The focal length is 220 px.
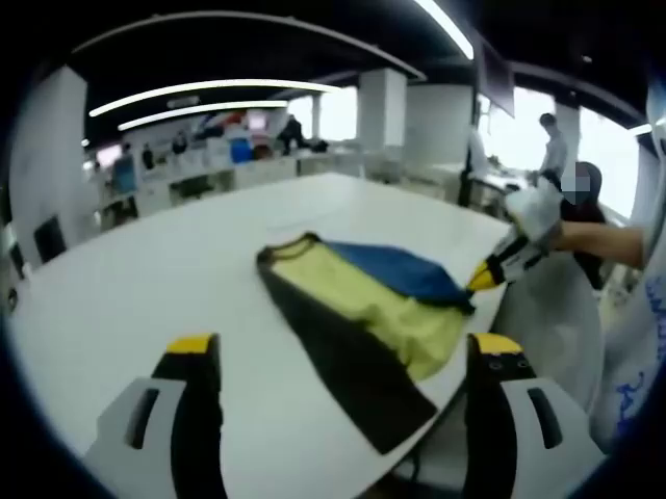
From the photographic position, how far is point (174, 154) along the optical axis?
4.248 metres

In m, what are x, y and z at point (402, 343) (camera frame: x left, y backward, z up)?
(-0.079, -0.256, -0.129)

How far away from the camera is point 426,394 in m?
0.212

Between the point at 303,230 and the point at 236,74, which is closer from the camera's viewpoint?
the point at 303,230

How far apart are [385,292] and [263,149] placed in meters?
2.556

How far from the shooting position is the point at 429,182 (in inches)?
196.12

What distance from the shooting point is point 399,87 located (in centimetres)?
386.4

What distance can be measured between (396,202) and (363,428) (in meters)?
0.842

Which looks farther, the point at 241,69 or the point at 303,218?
the point at 241,69

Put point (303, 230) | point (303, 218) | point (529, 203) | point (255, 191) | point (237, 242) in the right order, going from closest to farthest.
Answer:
point (529, 203)
point (237, 242)
point (303, 230)
point (303, 218)
point (255, 191)

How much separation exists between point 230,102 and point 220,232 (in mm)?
7263

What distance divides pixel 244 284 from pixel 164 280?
21.1 centimetres

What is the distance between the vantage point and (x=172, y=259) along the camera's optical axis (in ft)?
1.505

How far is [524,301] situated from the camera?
309mm

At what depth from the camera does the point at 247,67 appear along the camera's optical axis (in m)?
3.376

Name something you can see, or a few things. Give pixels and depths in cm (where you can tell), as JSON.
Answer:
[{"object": "white table", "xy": [156, 270], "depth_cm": 41.0}, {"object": "person", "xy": [557, 146]}, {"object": "garment", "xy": [364, 301]}]

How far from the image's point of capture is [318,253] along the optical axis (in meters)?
0.509

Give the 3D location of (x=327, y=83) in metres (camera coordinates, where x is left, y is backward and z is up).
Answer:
(0.383, -5.056, 4.486)
